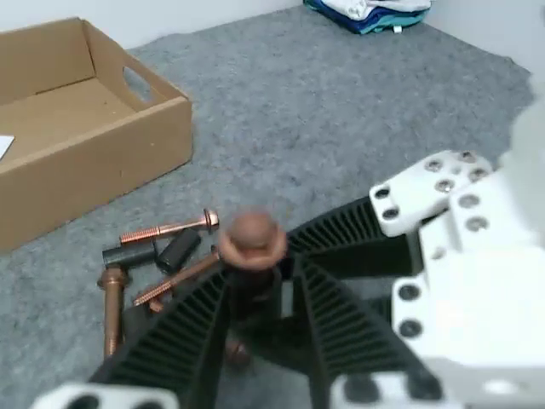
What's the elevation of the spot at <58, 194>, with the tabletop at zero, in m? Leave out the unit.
0.032
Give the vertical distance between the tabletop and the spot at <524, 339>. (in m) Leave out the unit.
0.168
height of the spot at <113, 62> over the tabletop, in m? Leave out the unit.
0.043
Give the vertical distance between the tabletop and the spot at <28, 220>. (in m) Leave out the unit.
0.020
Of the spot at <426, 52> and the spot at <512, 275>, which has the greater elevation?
spot at <512, 275>
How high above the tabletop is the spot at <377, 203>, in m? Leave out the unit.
0.149
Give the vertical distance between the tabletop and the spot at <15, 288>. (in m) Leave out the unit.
0.000
